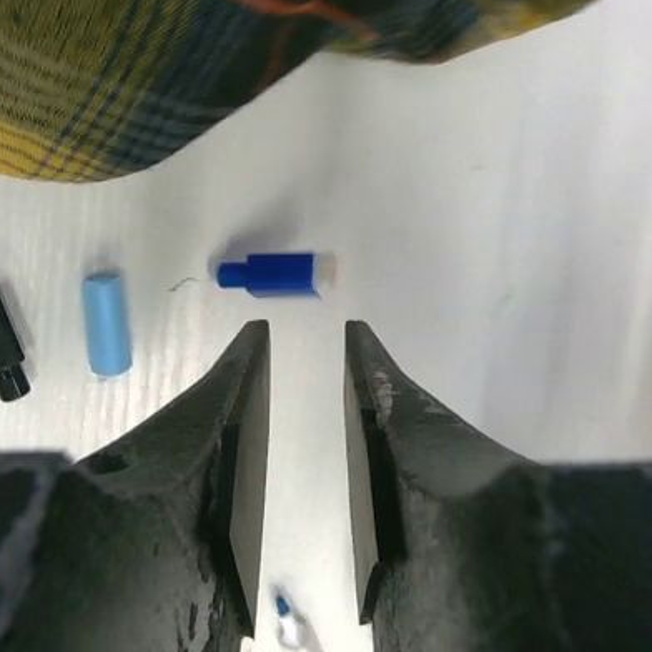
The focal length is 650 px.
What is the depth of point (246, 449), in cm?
10.7
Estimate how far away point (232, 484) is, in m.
0.088
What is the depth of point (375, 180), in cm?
23.9
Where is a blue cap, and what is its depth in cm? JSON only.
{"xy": [108, 336], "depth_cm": 20.0}
